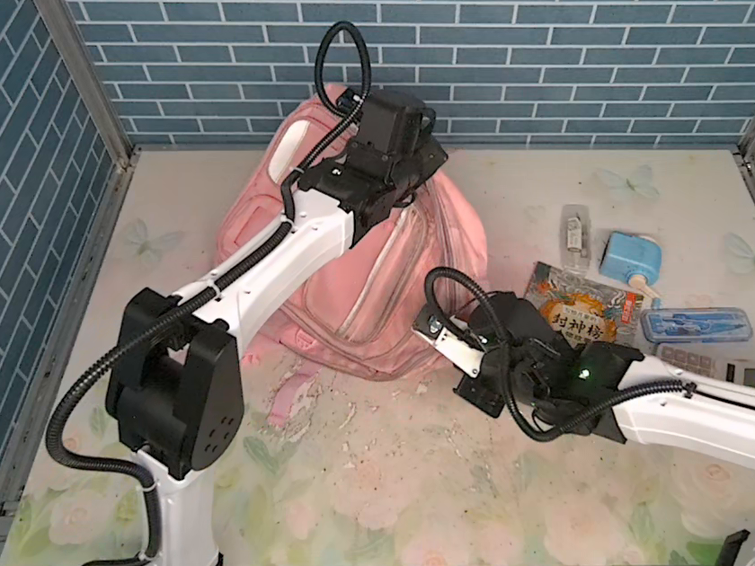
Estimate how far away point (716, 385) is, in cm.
53.9
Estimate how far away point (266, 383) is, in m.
0.937
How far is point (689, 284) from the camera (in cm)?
105.2
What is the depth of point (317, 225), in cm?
60.0
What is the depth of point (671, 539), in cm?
81.5
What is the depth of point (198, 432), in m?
0.493
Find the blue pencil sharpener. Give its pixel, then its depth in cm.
(626, 255), 102.5 cm
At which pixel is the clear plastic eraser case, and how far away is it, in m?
(577, 219), 1.116 m
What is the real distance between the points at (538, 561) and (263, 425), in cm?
39.2
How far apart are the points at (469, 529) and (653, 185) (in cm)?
68.1
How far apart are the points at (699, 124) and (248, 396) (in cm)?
93.4
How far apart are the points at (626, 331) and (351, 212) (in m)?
0.554
